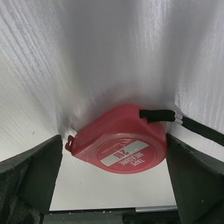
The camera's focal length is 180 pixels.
side offset the red tape measure seen at (117, 145) (cm) = 0.3 right
